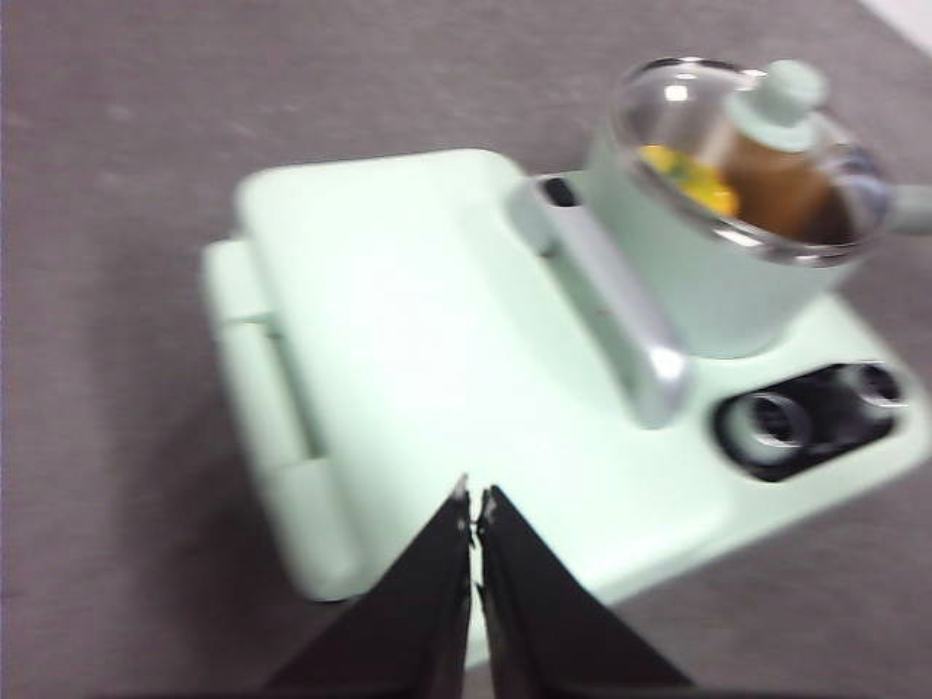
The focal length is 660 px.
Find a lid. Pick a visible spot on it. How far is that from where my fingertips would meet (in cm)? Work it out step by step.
Where the fingertips would meet: pixel (482, 509), depth ≈ 12.3 cm
Lid: pixel (717, 163), depth ≈ 39.5 cm
Ahead = object depth − fingertip depth = 39.5 − 12.3 = 27.2 cm
Right of the fingertips ≈ 14.2 cm
Down from the fingertips ≈ -14.1 cm
Total distance = √(ahead² + right² + down²) = √(27.2² + 14.2² + (-14.1)²) = 33.8 cm
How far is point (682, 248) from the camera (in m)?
0.333
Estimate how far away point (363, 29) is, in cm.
61.5
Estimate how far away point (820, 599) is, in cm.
37.1
